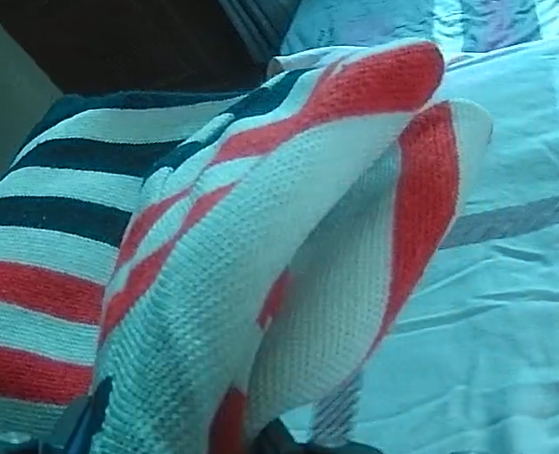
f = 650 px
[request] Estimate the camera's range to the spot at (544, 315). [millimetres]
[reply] ~296 millimetres
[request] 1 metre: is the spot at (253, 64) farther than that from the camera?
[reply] yes
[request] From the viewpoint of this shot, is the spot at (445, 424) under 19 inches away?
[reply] yes
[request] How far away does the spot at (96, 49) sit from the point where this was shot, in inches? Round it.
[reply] ~89 inches
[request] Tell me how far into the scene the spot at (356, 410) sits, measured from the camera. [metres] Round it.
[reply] ~0.33 metres
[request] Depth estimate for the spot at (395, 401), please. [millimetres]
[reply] ~317 millimetres
